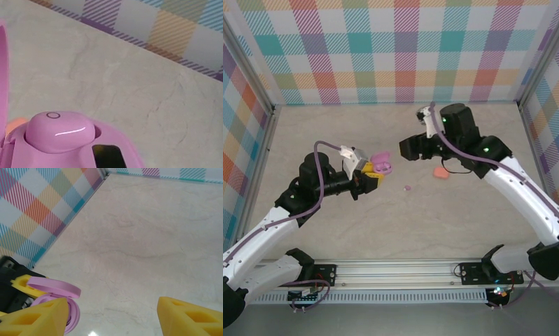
<question>Say the depth of pixel (180,150). Use m. No need to be exact. Digits only.</question>
<answer>0.52</answer>
<question>How much distance separates the camera from pixel (161,84)? Use m. No need to be exact. Digits only.</question>
<answer>0.65</answer>
<question>Depth ordering question: pixel (116,1) in front of pixel (35,89) relative to the camera?</question>
<answer>No</answer>
<question>Please compute the straight-line distance between pixel (116,1) and pixel (92,12). Use m. No need to be exact. Digits only.</question>
<answer>0.07</answer>
